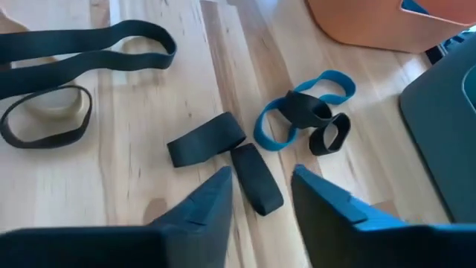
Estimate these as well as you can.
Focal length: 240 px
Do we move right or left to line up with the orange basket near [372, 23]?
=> right
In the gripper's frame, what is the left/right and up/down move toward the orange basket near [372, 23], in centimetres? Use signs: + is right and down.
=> 15, -8
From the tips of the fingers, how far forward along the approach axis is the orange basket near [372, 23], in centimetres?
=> 24
